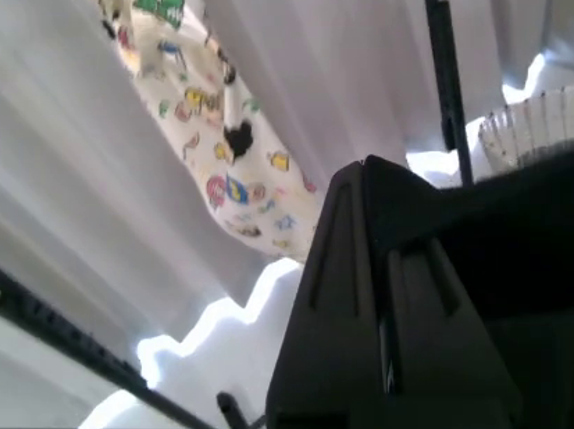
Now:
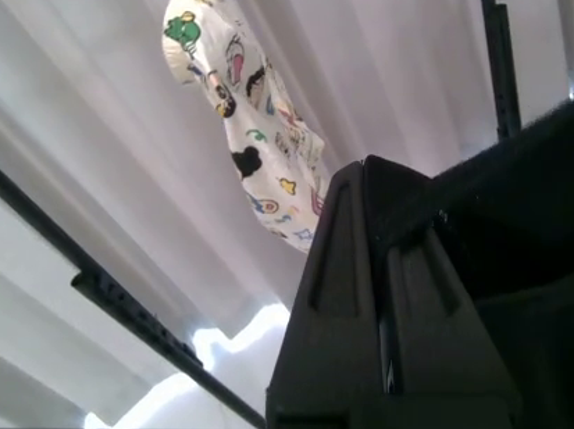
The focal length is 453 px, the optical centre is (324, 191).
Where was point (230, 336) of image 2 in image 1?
[179, 339]
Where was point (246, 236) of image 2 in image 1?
[191, 239]
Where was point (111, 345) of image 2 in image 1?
[47, 361]
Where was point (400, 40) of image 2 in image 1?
[343, 36]
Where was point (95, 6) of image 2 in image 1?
out of view
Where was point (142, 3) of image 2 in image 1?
out of view
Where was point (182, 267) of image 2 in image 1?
[123, 274]
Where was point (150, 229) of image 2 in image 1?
[86, 236]
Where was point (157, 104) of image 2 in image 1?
[88, 103]
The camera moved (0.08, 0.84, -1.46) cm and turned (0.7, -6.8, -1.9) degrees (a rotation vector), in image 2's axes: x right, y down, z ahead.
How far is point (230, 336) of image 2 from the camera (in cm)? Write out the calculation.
In image 1: (179, 339)
Lens distortion: small
With the camera's turn undone = (179, 339) rotated by (-0.7, 6.8, 1.9) degrees = (231, 337)
Disparity in x = 231 - 230 = 1 px, too small to triangulate
Estimated depth ≈ 129.5 cm
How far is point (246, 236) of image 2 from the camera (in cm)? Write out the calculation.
In image 1: (191, 239)
Lens distortion: small
With the camera's turn undone = (191, 239) rotated by (-0.7, 6.8, 1.9) degrees = (246, 240)
Disparity in y = 240 - 236 = 4 px, too small to triangulate
Estimated depth ≈ 130.4 cm
